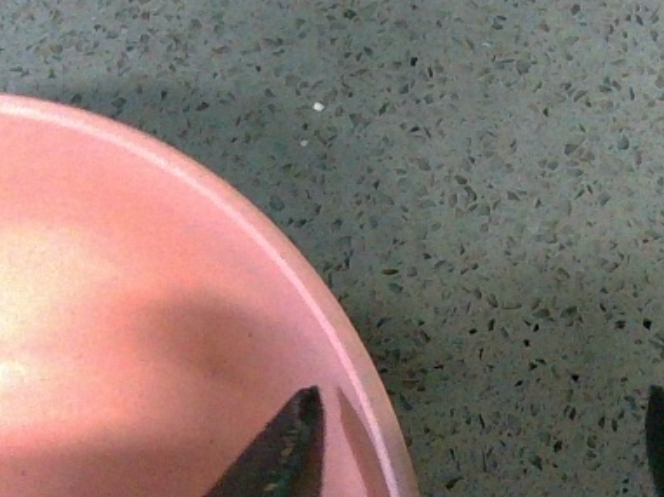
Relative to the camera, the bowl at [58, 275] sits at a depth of 5.1 inches.
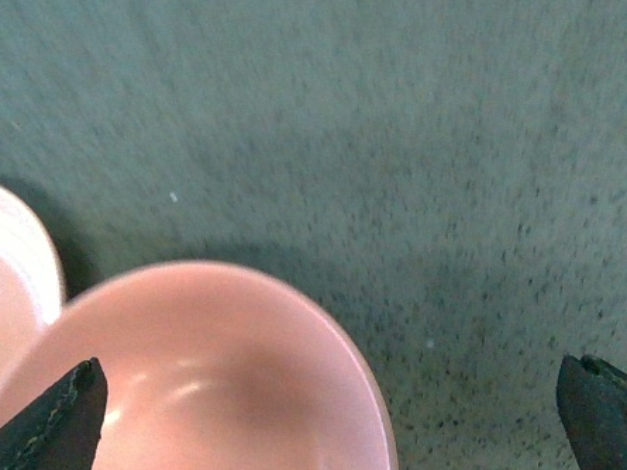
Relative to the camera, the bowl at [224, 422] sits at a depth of 8.3 inches.
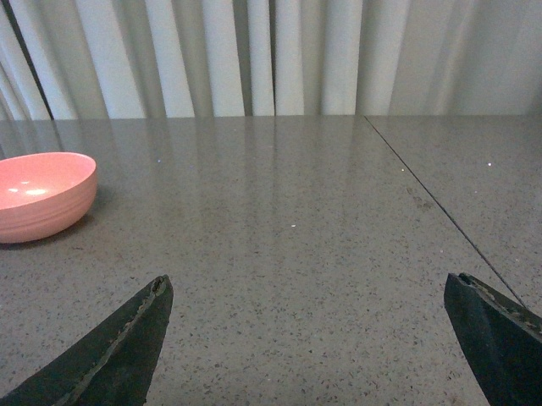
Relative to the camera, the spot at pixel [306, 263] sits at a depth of 12.0 inches.
